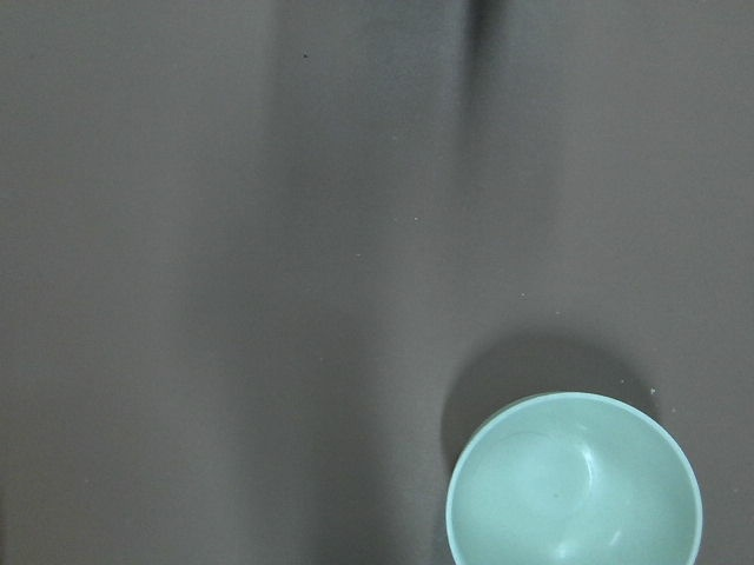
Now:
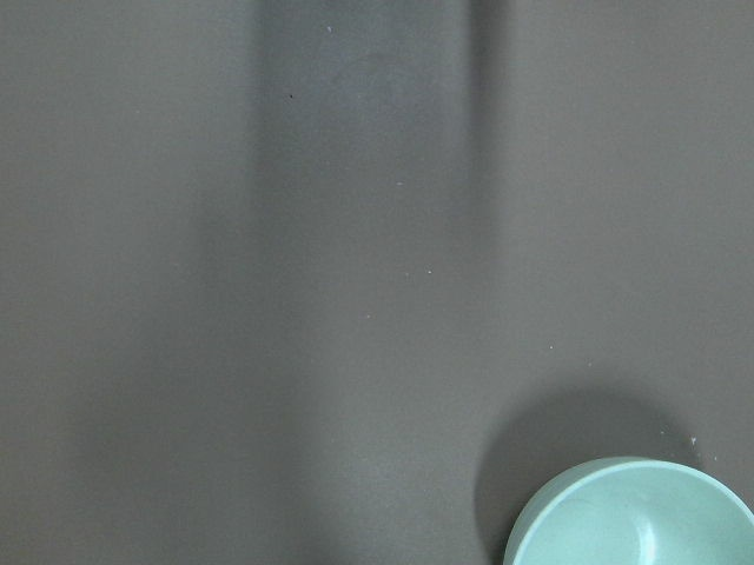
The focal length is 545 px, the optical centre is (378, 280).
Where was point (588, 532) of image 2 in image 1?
[543, 462]
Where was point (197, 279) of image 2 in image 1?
[217, 211]
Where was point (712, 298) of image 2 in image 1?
[683, 260]
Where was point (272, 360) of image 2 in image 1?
[275, 285]
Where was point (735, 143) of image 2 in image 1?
[722, 113]
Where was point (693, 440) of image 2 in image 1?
[652, 391]
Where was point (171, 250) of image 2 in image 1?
[197, 185]
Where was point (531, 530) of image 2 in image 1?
[474, 441]
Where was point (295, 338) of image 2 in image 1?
[295, 267]
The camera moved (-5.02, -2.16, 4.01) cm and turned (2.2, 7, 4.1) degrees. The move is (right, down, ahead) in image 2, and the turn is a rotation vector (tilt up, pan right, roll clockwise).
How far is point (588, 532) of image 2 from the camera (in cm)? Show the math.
Same point in image 1: (543, 462)
Lens distortion: small
With the camera's turn undone = (543, 462) rotated by (-2.2, -7, -4.1) degrees = (487, 470)
Shift in x = 487 - 588 = -101 px
Pixels from centre = 487 - 378 = 109 px
Depth = (focal length × move right - pixels from centre × move ahead) / shift = (545 × (-5.02) - 109 × 4.01) / (-101) = (-2735.9 - 437.09) / (-101) = -3172.99 / (-101) = 31.4 cm
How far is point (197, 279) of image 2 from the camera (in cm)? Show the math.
Same point in image 1: (217, 211)
Lens distortion: small
With the camera's turn undone = (217, 211) rotated by (-2.2, -7, -4.1) degrees = (138, 244)
Shift in x = 138 - 197 = -59 px
Pixels from centre = 138 - 378 = -240 px
Depth = (focal length × move right - pixels from centre × move ahead) / shift = (545 × (-5.02) - (-240) × 4.01) / (-59) = (-2735.9 - (-962.4)) / (-59) = -1773.5 / (-59) = 30.1 cm
